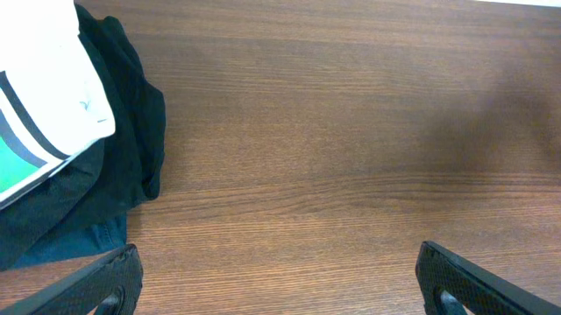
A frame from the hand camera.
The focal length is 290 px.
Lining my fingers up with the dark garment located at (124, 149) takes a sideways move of 6 inches to the left.
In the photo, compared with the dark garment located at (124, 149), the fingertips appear lower.
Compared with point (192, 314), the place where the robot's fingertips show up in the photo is higher.
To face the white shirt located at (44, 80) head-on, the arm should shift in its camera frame up.
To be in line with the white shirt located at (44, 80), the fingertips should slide 6 inches to the left.
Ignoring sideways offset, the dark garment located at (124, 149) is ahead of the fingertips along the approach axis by 7 inches.
